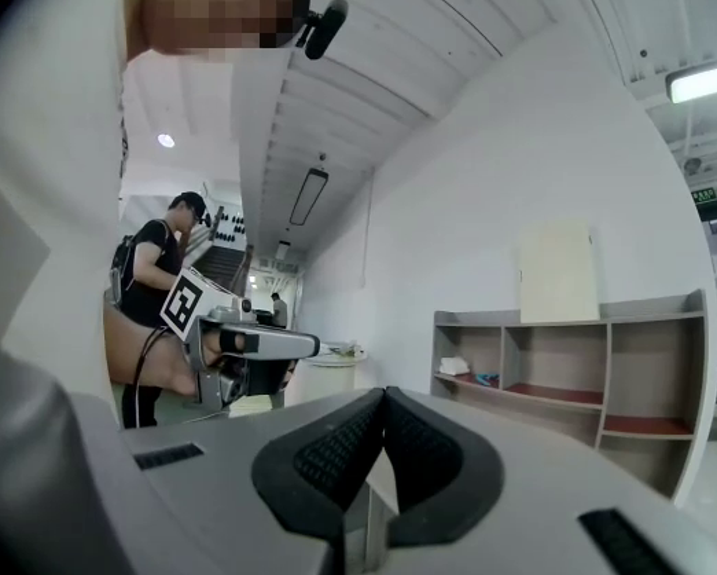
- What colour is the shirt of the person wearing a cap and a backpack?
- Black
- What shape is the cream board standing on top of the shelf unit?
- The cream board is roughly rectangular.
- Please give distance of the flat cream panel at x=558, y=274 from the spot at pixel x=561, y=207. No need to be exact.
- roughly 0.3 metres
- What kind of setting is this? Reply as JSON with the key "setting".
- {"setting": "indoor room"}
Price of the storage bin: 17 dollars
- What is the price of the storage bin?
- The storage bin costs 17 dollars.
